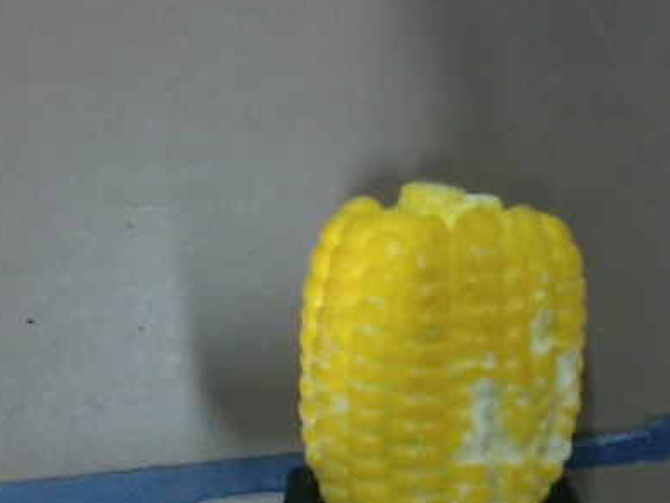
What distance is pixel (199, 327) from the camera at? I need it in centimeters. 17.9
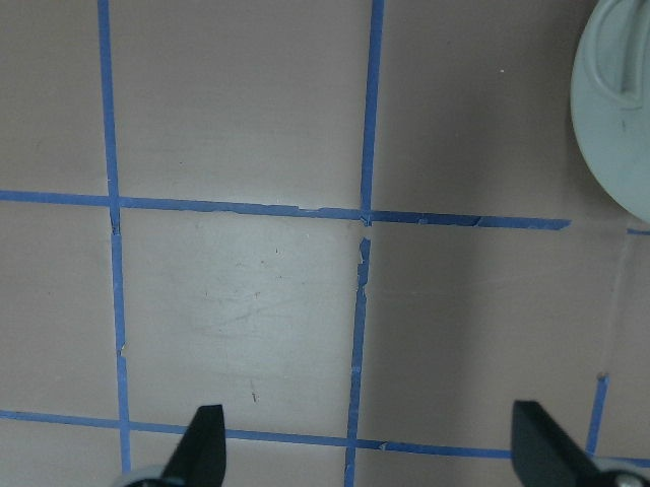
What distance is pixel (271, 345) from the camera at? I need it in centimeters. 47.9
